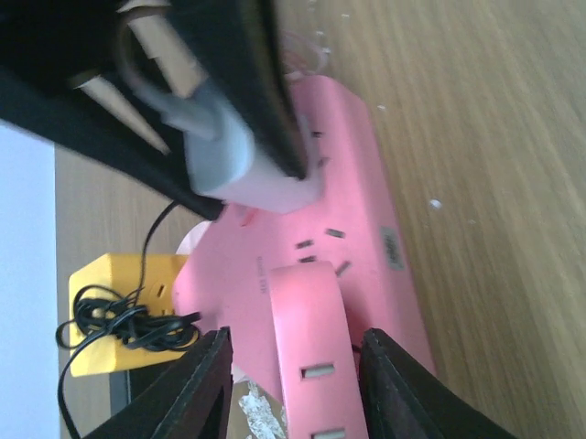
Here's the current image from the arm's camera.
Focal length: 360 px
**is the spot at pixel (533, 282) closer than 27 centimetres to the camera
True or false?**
true

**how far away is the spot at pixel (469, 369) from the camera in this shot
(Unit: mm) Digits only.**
144

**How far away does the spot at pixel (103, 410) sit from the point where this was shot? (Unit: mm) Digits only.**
404

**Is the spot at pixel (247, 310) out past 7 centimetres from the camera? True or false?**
true

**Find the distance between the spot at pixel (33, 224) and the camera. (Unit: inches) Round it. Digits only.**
23

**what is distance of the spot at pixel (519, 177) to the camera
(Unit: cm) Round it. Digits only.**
14

